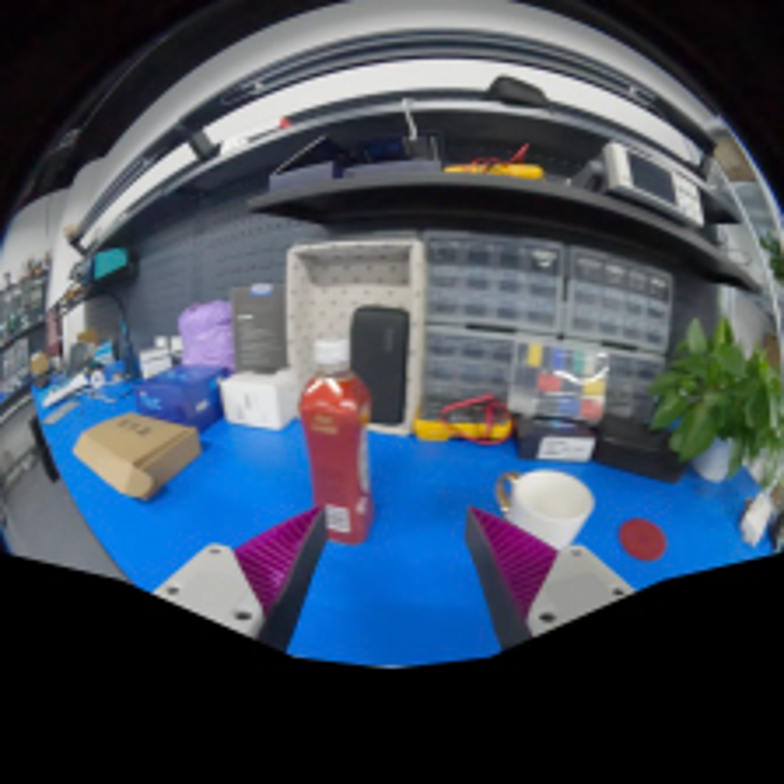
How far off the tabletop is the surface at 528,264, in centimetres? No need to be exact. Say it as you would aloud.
Thirty-three centimetres
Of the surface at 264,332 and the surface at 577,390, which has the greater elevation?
The surface at 264,332
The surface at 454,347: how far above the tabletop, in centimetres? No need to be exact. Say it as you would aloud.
Sixteen centimetres
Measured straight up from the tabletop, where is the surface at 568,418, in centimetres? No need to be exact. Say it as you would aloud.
Six centimetres
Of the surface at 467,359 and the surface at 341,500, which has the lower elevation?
The surface at 341,500
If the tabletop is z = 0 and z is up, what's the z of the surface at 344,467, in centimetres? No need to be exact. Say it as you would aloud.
Eleven centimetres
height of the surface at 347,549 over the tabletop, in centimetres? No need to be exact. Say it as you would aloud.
Zero centimetres
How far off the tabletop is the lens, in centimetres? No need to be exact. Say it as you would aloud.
Twenty-seven centimetres
